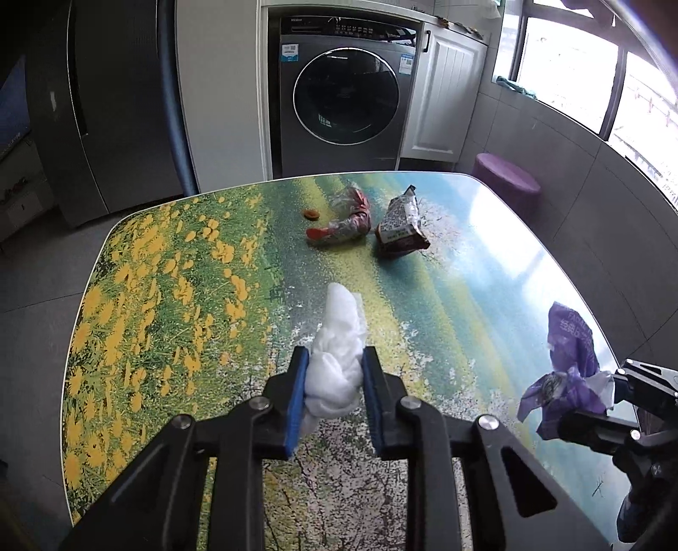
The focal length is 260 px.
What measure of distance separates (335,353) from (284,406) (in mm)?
40

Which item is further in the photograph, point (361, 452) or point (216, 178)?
point (216, 178)

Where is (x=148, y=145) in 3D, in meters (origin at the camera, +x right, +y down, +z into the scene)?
(-0.811, -0.609, 0.788)

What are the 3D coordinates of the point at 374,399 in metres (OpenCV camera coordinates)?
(0.014, 0.039, 0.084)

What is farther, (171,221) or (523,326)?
(171,221)

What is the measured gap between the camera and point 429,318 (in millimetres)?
197

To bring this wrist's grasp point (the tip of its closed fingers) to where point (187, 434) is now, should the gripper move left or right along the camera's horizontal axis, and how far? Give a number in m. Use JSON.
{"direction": "left", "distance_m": 0.044}

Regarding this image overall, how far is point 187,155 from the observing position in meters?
0.899

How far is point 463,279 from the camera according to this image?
22.7cm

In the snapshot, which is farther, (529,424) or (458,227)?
(458,227)

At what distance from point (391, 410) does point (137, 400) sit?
0.180m

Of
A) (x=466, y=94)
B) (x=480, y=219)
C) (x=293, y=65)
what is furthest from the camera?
(x=466, y=94)

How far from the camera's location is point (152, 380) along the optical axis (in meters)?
0.148

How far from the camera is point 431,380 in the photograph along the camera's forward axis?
0.541 feet

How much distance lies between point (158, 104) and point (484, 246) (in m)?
1.184

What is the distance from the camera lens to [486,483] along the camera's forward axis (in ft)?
0.142

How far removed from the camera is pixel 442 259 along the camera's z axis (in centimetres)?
24.2

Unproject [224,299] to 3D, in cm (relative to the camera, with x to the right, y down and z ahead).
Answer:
(-9.0, 1.1, 19.9)

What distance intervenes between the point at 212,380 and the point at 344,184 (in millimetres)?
272

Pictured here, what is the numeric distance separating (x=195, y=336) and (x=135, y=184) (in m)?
1.250

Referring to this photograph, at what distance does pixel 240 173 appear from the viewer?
103.3cm

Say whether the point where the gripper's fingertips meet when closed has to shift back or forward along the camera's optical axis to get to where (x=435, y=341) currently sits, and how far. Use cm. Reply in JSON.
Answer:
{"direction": "forward", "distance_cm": 5.4}

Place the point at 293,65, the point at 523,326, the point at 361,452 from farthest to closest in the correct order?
the point at 293,65 > the point at 523,326 > the point at 361,452

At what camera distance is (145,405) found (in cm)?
13.6

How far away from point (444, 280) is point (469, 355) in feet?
0.249

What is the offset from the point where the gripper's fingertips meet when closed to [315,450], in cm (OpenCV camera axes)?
(-1.2, 6.4, 0.3)

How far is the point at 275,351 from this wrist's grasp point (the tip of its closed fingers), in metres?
0.061
